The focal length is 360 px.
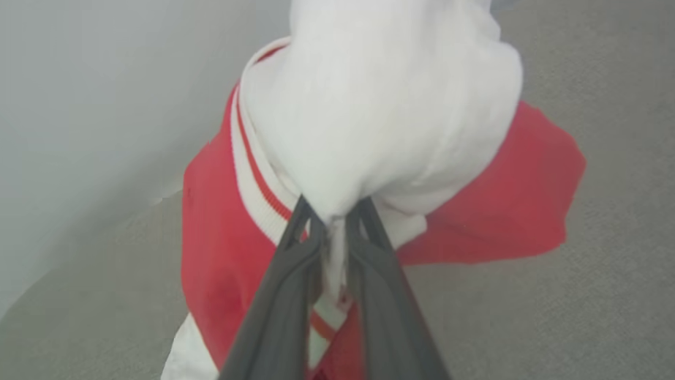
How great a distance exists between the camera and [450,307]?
258mm

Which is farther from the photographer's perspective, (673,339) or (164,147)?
(164,147)

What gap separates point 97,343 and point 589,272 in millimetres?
389

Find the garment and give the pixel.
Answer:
(210,232)

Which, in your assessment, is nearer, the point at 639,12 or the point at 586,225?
the point at 586,225

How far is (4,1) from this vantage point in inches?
11.78

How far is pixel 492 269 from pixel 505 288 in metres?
0.015

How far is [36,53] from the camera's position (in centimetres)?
34.7

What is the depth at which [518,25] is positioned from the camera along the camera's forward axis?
1.211ft

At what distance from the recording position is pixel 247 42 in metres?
0.444

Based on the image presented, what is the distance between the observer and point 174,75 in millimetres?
435

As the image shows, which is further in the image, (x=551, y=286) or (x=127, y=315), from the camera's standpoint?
(x=127, y=315)

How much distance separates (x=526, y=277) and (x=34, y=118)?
20.69 inches

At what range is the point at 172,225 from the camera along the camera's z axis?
34.0 cm

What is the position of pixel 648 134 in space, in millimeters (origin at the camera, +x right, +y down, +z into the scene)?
(260, -46, 282)

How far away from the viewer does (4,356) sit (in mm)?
321

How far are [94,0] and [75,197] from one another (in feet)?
1.014

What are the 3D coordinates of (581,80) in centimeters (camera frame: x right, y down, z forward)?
(22.7, -10.2, 31.7)
